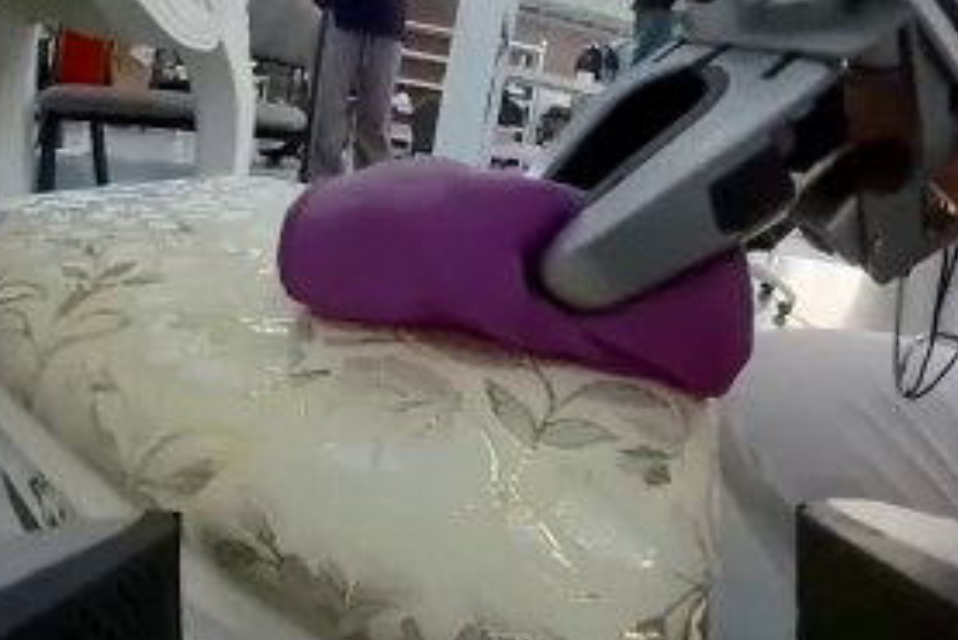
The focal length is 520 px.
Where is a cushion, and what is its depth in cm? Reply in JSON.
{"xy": [492, 527], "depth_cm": 9.1}
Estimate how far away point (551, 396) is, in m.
0.134
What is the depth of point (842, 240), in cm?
17.1
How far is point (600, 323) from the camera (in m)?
0.150
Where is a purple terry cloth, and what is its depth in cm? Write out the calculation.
Pixel: (409, 243)
Opposite edges: (505, 344), (539, 181)
Span in the image = sqrt((539 - 505)^2 + (344 - 181)^2) = 167 px
Physical span ≈ 4.7 cm
Depth = focal length * physical span / span in the image = 520 * 4.7 / 167 = 14.6 cm
